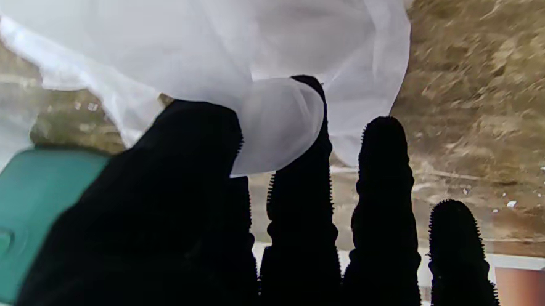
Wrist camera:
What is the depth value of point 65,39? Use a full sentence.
The z-distance from the camera to point 65,39 is 7.2 in.
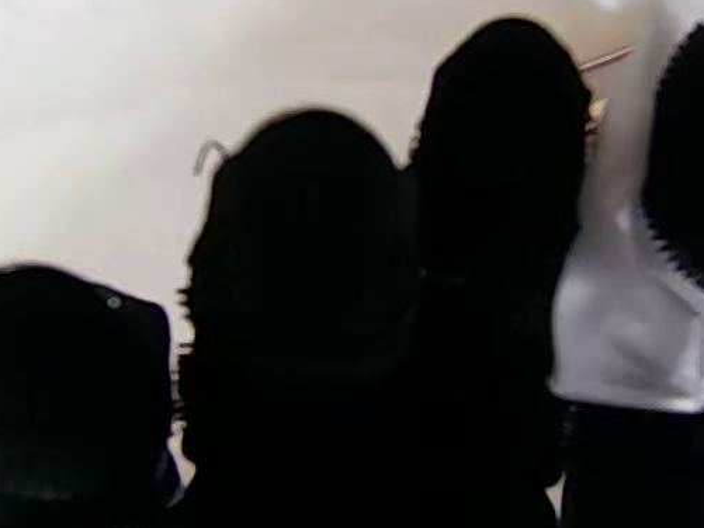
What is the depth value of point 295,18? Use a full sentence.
The z-distance from the camera to point 295,18 is 28.0 in.
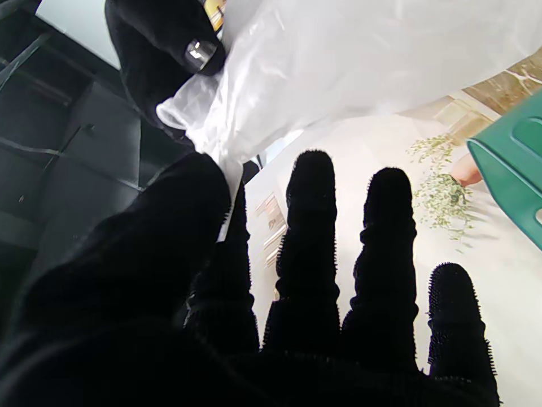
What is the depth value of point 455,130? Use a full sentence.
The z-distance from the camera to point 455,130 is 30.3 in.
